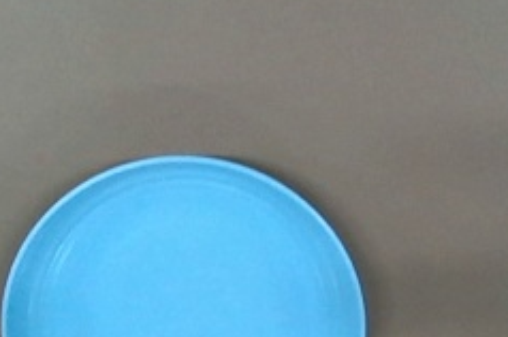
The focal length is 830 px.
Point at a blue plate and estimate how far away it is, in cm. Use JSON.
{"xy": [184, 325], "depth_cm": 47.2}
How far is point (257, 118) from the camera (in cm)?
45.4
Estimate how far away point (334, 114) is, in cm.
45.5
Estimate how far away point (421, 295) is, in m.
0.478
